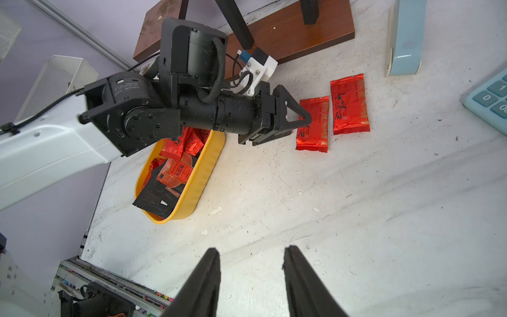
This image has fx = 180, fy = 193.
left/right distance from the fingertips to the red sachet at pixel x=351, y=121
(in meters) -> Maybe 0.169 meters to the right.
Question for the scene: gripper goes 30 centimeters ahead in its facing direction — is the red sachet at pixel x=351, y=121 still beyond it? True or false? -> False.
